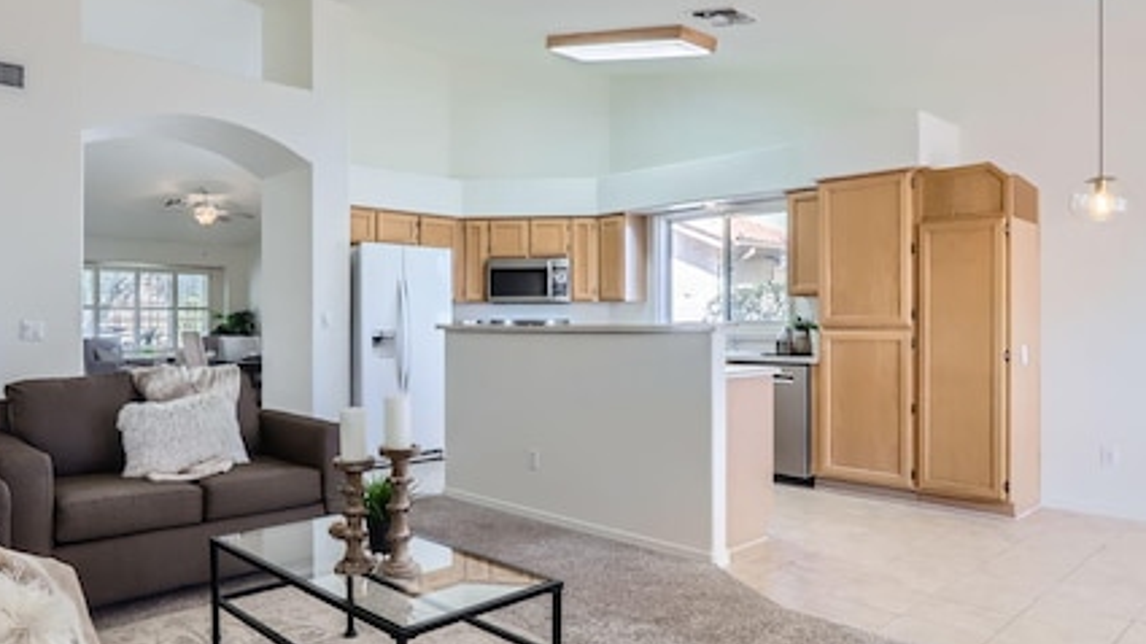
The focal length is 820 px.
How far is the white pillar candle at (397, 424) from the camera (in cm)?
240.8
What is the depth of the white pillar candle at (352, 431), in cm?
236.9
